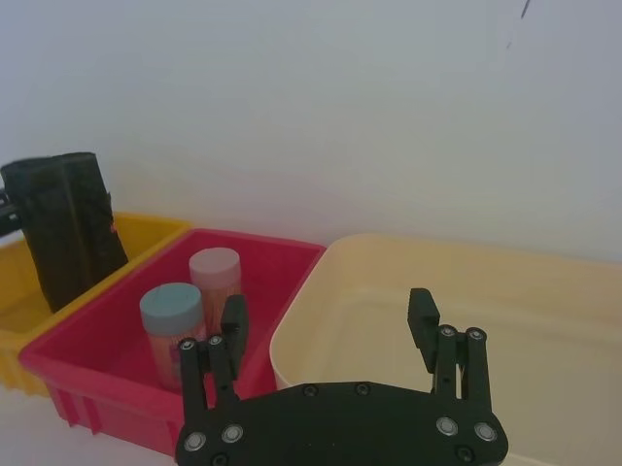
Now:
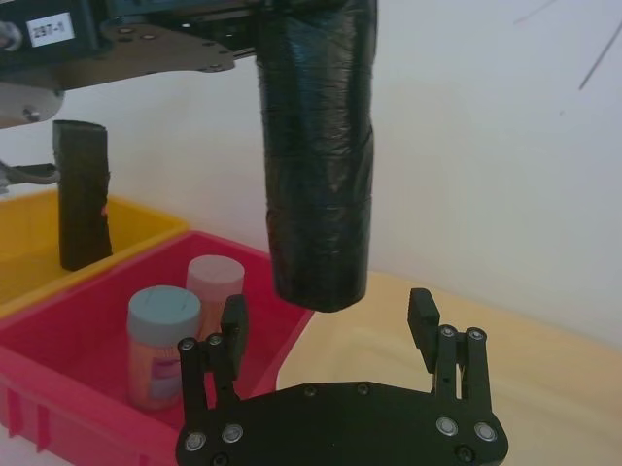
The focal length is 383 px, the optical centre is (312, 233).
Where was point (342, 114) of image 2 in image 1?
moved
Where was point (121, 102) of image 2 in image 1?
[106, 124]
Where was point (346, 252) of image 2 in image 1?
moved
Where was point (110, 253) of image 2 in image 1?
[126, 261]
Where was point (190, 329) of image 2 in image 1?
[194, 315]
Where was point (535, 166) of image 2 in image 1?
[494, 104]
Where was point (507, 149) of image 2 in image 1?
[465, 94]
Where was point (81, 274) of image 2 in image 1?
[99, 287]
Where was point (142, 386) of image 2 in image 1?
[167, 371]
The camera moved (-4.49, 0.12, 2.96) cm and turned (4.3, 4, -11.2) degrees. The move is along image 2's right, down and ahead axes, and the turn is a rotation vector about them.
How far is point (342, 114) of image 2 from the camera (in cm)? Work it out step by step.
In image 1: it moved, so can't triangulate
Depth by eye ≈ 13.5 cm
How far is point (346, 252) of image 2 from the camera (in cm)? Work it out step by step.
In image 1: it moved, so can't triangulate
Depth by eye ≈ 15.1 cm
